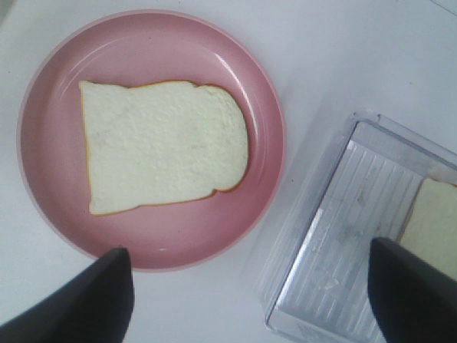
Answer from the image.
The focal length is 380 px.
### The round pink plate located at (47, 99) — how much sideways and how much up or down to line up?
Left 0.151 m / up 0.016 m

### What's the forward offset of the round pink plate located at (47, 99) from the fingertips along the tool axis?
Approx. 0.205 m

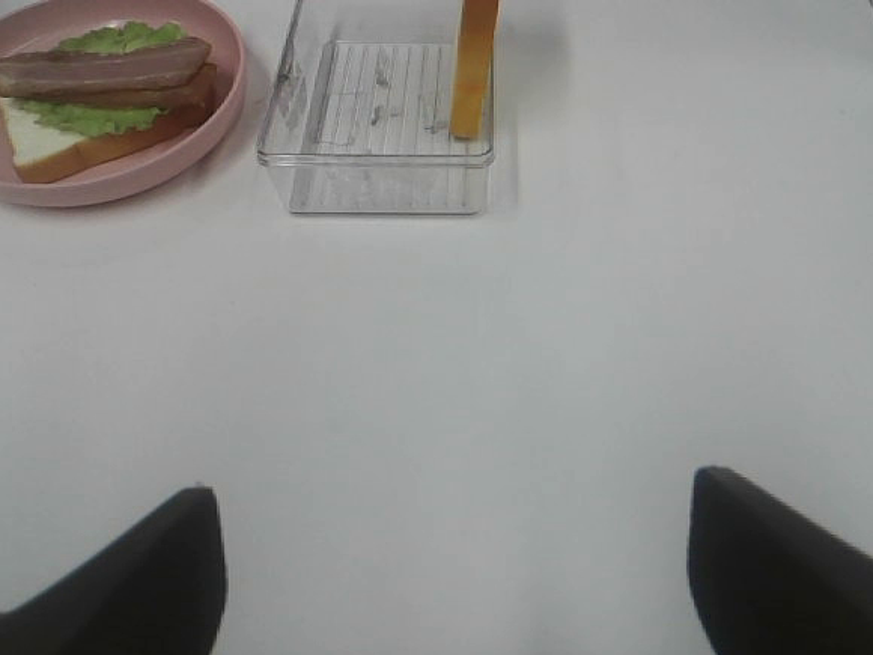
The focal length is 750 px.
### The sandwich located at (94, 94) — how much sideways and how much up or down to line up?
Left 0.206 m / up 0.045 m

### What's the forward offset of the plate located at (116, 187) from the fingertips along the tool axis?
Approx. 0.346 m

